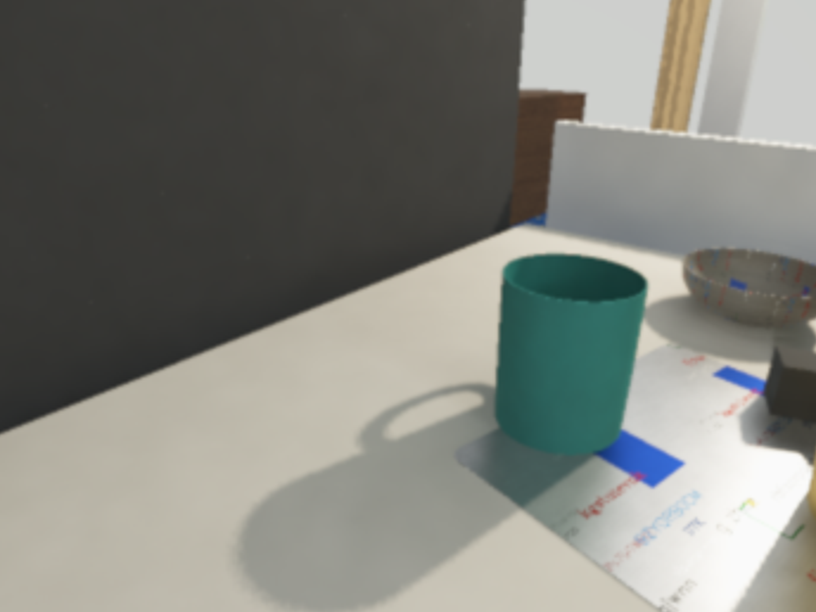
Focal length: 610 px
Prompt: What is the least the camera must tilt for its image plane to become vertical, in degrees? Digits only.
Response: 23

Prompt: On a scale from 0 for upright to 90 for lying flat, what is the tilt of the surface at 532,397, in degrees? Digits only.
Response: 1

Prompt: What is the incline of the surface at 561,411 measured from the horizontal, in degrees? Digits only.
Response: 89

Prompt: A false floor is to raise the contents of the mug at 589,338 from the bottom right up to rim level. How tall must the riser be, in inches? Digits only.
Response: 4.0

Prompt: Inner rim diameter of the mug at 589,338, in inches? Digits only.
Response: 3.4

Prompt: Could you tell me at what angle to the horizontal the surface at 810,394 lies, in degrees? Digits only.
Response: 90

